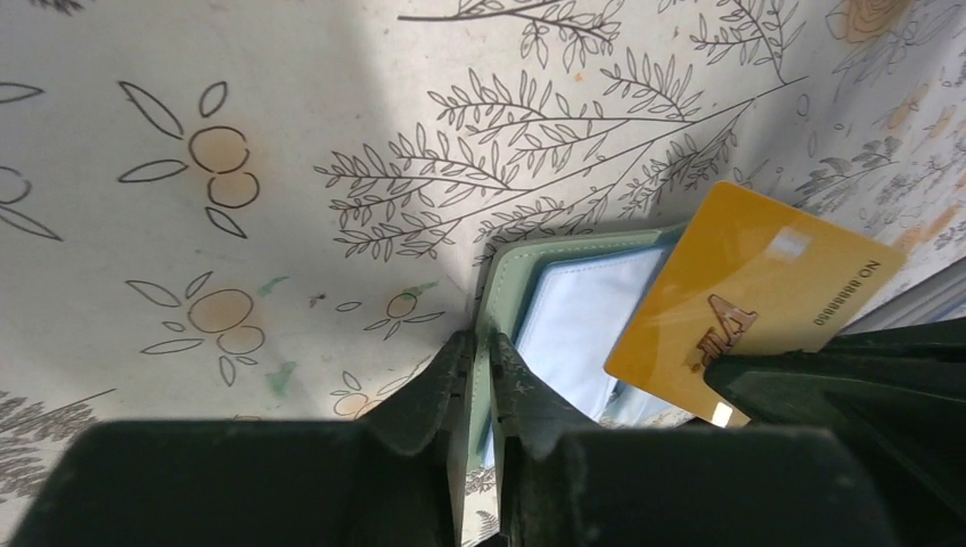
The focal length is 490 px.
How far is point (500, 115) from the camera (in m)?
0.111
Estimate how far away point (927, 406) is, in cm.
13.8
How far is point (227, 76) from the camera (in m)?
0.082
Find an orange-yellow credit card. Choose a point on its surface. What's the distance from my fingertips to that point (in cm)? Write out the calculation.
Where the fingertips would meet: pixel (478, 340), depth ~ 14.9 cm
Orange-yellow credit card: pixel (769, 276), depth ~ 14.6 cm
Ahead = object depth - fingertip depth = 14.6 - 14.9 = -0.3 cm
Right of the fingertips ~ 8.7 cm
Down from the fingertips ~ -1.9 cm
Straight-line distance = sqrt(ahead**2 + right**2 + down**2) = sqrt((-0.3)**2 + 8.7**2 + (-1.9)**2) = 8.9 cm
